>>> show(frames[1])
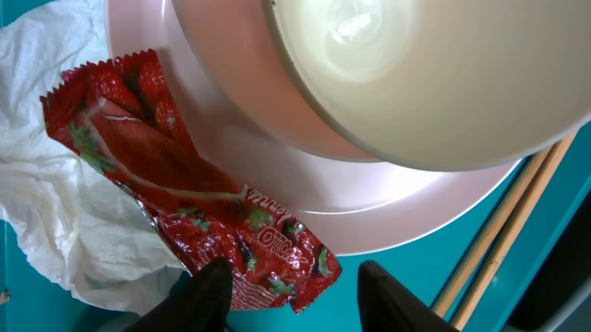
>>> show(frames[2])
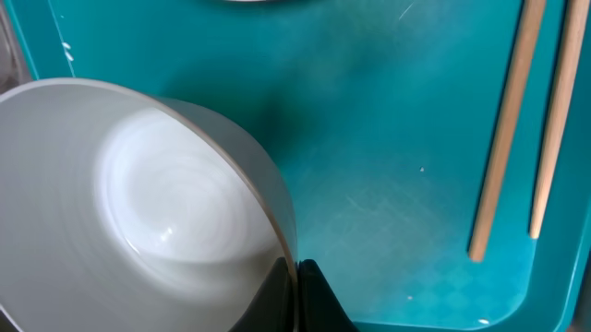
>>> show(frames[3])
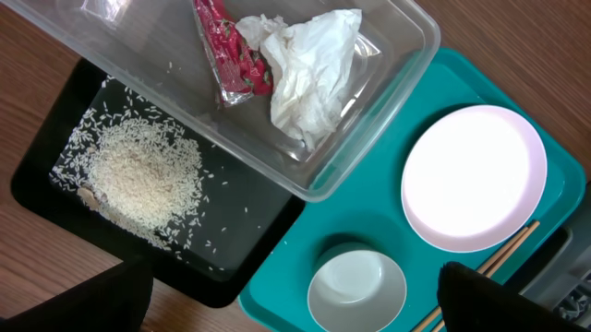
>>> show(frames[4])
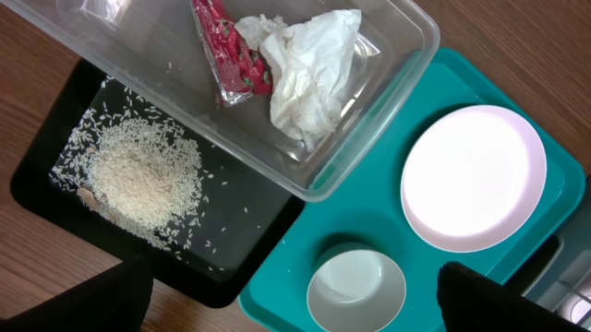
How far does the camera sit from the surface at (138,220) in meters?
0.368
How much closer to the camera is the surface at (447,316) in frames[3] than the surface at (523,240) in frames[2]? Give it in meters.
0.074
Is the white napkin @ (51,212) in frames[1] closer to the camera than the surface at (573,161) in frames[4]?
Yes.
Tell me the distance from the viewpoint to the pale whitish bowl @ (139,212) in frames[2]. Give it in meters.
0.146
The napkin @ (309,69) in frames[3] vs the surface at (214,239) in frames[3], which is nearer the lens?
napkin @ (309,69) in frames[3]
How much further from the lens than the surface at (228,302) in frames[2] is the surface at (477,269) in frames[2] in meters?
0.032
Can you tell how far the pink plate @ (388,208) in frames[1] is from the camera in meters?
0.156
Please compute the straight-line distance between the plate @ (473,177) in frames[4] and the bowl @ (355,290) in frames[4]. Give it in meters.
0.216
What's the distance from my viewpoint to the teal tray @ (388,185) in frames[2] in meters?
0.170
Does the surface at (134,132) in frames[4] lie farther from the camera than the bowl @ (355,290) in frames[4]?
No.
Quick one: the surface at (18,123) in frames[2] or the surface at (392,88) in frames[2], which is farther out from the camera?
surface at (392,88) in frames[2]
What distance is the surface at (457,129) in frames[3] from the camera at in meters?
0.361
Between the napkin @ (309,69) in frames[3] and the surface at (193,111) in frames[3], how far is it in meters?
0.138
